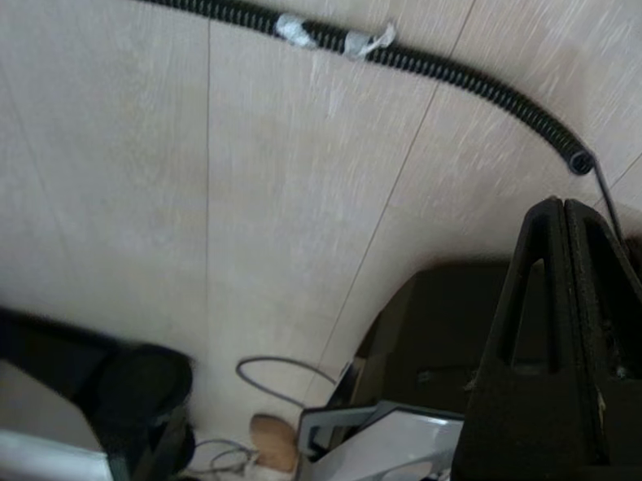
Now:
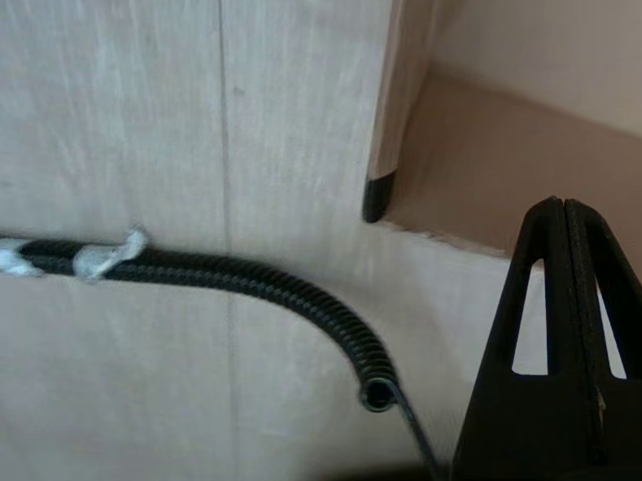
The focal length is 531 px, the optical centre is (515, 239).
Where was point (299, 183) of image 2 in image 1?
[529, 10]
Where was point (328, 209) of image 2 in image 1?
[541, 35]
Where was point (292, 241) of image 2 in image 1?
[503, 55]
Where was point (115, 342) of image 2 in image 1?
[326, 115]
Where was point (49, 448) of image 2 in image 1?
[229, 199]
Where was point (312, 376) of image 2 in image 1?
[468, 169]
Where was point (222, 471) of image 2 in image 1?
[359, 241]
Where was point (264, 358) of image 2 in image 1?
[437, 148]
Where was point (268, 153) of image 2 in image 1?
out of view
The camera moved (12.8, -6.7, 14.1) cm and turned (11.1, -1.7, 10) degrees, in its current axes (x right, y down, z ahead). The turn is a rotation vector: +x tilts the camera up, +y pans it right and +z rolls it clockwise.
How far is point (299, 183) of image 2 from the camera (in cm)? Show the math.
In image 1: (529, 10)
Lens distortion: small
Without the rotation = (529, 10) rotated by (-11.1, 1.7, -10) degrees = (514, 123)
Shift in x = 514 − 299 = 215 px
Pixels from centre = 514 − 515 = -1 px
Depth = (focal length × move right − pixels from centre × move ahead) ÷ shift = (531 × 12.8 − (-1) × 14.1) ÷ 215 = (6796.8 − (-14.1)) ÷ 215 = 6810.9 ÷ 215 = 31.7 cm
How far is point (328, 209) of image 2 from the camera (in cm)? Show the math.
In image 1: (541, 35)
Lens distortion: small
Without the rotation = (541, 35) rotated by (-11.1, 1.7, -10) degrees = (530, 143)
Shift in x = 530 − 328 = 202 px
Pixels from centre = 530 − 515 = 15 px
Depth = (focal length × move right − pixels from centre × move ahead) ÷ shift = (531 × 12.8 − 15 × 14.1) ÷ 202 = (6796.8 − 211.5) ÷ 202 = 6585.3 ÷ 202 = 32.6 cm
